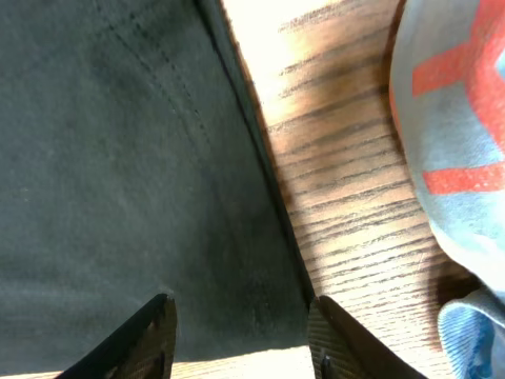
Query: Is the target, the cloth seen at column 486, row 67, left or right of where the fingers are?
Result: right
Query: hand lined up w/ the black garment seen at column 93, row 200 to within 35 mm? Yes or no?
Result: no
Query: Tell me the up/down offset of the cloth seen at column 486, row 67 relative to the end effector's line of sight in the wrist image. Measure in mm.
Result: up 66 mm
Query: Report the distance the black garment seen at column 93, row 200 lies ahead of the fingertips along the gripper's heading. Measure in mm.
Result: ~49 mm
